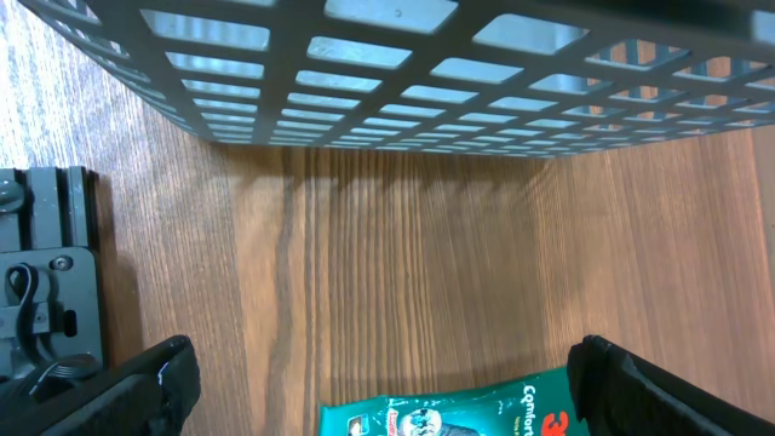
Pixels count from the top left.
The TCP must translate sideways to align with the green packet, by 117mm to the right.
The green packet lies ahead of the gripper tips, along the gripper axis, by 165mm.
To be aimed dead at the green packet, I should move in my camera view down.
